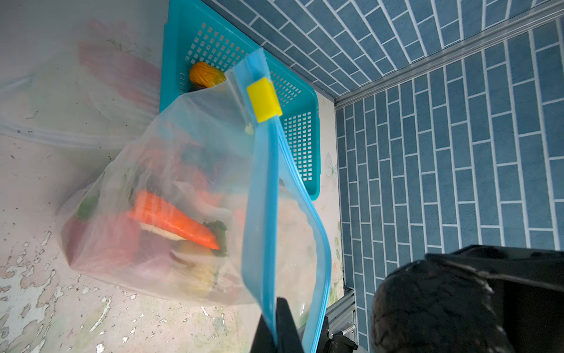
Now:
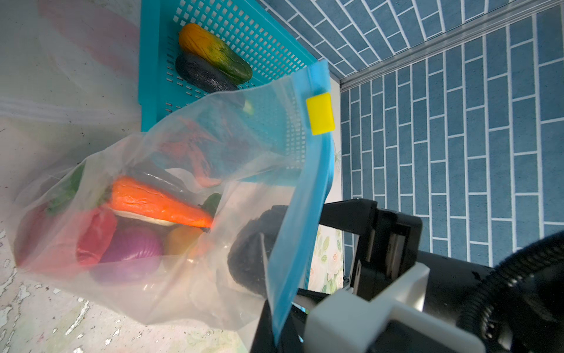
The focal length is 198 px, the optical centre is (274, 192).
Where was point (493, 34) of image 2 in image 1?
[472, 57]
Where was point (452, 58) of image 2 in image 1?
[436, 79]
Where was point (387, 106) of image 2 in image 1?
[379, 122]
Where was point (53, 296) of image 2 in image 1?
[81, 296]
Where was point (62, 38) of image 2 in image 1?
[96, 81]
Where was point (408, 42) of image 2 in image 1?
[395, 65]
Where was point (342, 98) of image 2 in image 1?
[337, 115]
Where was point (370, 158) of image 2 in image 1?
[365, 170]
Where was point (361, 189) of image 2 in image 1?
[358, 199]
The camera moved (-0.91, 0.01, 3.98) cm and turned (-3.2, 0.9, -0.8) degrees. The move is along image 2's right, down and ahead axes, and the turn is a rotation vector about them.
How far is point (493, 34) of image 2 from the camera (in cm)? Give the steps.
In image 1: (472, 57)
Lens distortion: small, but non-square pixels can throw off triangulation
Depth by eye: about 51.4 cm
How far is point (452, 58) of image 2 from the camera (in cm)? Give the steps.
In image 1: (436, 79)
Lens distortion: small, but non-square pixels can throw off triangulation
Depth by eye: about 56.9 cm
